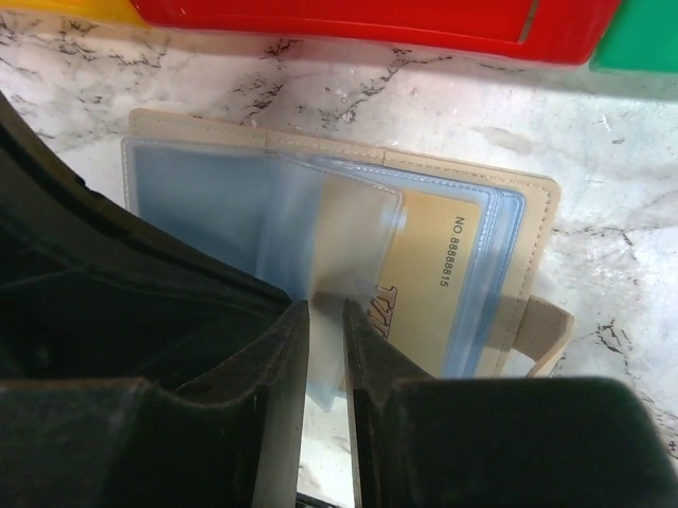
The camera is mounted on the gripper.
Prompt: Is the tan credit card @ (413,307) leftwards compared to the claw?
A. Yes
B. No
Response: B

